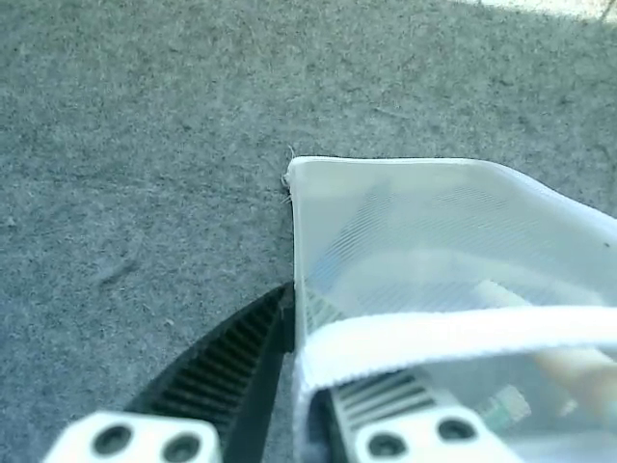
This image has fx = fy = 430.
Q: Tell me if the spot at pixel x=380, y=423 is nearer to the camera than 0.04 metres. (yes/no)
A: no
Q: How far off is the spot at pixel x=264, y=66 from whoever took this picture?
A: 0.285 metres
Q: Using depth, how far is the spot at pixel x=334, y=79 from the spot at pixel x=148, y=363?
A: 0.216 metres
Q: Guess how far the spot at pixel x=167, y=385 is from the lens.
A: 0.091 metres
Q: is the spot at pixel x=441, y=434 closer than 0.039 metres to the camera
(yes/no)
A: no
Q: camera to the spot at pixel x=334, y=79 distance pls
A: 0.285 metres
